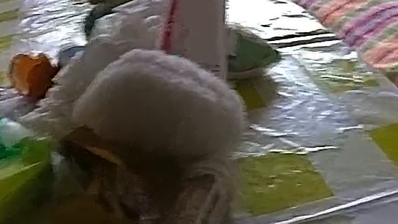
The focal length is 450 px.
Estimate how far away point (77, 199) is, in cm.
24.9
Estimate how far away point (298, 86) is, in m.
0.375
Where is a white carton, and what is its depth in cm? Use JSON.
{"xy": [197, 10], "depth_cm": 30.5}
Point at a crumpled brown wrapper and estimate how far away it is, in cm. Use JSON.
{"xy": [102, 200], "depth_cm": 23.0}
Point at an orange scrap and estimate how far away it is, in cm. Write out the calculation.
Pixel: (32, 72)
Endpoints: (20, 95), (40, 53)
Size in pixels = √((40 − 20)² + (95 − 53)²) = 47 px
Real size ≈ 4.1 cm
Depth = focal length × real size / size in pixels = 450 × 4.1 / 47 = 39.3 cm
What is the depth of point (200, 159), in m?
0.257
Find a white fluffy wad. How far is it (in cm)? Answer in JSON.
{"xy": [164, 102], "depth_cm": 23.2}
